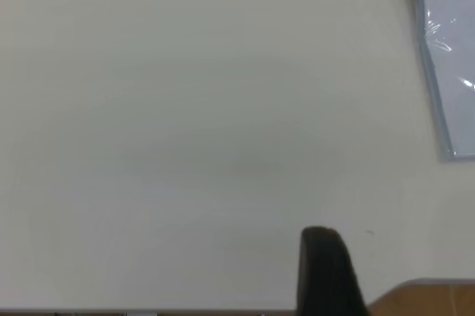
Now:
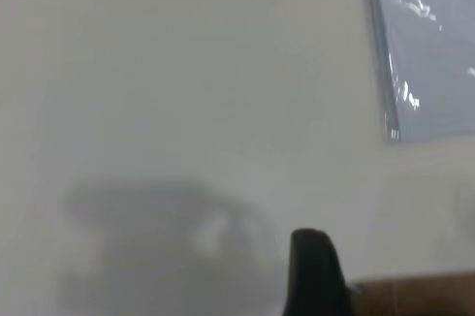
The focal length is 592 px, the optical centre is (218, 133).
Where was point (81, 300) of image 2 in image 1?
[159, 276]
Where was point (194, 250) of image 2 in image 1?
[263, 240]
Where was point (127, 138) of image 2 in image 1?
[209, 144]
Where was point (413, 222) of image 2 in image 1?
[472, 230]
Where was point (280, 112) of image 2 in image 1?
[342, 130]
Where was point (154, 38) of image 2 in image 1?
[236, 70]
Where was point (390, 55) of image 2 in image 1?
[439, 89]
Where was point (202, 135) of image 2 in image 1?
[273, 144]
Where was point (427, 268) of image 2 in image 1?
out of view
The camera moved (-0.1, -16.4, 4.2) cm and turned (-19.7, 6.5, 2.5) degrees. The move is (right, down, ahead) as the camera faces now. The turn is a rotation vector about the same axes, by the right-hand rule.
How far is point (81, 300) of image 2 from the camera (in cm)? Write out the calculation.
In image 1: (159, 276)
Lens distortion: small
Corrected for the turn = (159, 276) rotated by (19.7, -6.5, -2.5) degrees = (94, 74)
Shift in y = 74 - 300 = -226 px
Pixels from centre = 74 - 133 = -59 px
Depth = (focal length * move down - pixels from centre * move ahead) / shift = (592 * (-16.4) - (-59) * 4.2) / (-226) = (-9708.8 - (-247.8)) / (-226) = -9461 / (-226) = 41.9 cm
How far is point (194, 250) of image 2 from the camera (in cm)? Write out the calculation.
In image 1: (263, 240)
Lens distortion: small
Corrected for the turn = (263, 240) rotated by (19.7, -6.5, -2.5) degrees = (195, 34)
Shift in y = 34 - 250 = -216 px
Pixels from centre = 34 - 133 = -99 px
Depth = (focal length * move down - pixels from centre * move ahead) / shift = (592 * (-16.4) - (-99) * 4.2) / (-216) = (-9708.8 - (-415.8)) / (-216) = -9293 / (-216) = 43.0 cm
